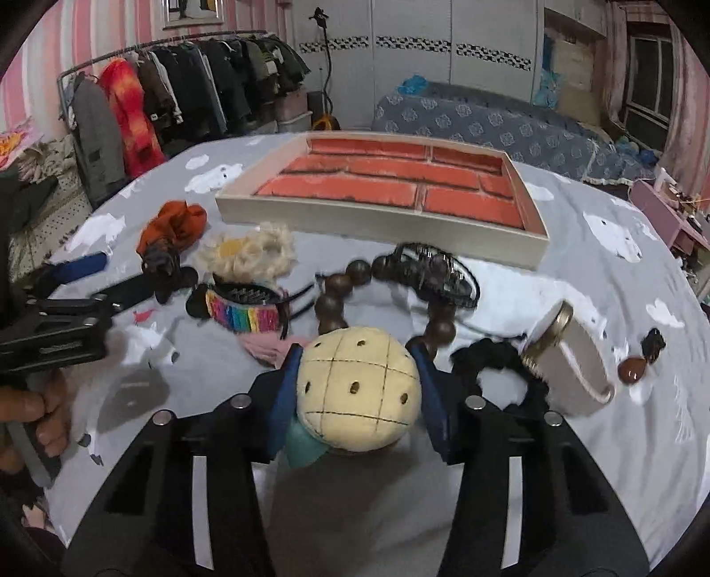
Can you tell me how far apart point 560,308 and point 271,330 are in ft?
0.595

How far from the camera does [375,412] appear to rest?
89mm

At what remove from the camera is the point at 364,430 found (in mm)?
87

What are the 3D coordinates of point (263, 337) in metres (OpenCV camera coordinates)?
(-0.057, 0.035, 0.164)

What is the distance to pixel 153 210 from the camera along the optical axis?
1.080 feet

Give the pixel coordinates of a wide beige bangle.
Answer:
(573, 355)

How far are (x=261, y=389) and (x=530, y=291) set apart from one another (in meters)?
0.204

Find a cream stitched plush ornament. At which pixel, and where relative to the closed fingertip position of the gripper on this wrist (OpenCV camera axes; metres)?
(360,391), offset (0.001, 0.002, -0.037)

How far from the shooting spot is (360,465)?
114 mm

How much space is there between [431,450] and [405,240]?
0.167m

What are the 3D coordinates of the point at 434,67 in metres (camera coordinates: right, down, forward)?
(0.925, -2.490, 2.353)

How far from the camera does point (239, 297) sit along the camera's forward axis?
171 mm

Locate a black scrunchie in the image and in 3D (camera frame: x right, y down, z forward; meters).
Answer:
(502, 360), at (0.087, 0.046, 0.141)

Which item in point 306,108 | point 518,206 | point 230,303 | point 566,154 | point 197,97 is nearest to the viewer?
point 230,303

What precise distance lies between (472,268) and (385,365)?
14.7cm

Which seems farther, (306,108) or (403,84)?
(306,108)

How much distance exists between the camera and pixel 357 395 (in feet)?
0.301

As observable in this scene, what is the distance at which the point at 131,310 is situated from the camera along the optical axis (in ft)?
0.630

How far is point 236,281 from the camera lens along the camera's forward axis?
7.36 inches

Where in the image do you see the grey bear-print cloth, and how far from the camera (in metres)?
(577,266), 0.204 metres

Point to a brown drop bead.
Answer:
(630, 371)

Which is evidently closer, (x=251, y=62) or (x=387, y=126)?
(x=387, y=126)

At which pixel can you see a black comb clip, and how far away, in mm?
(444, 275), 186 mm
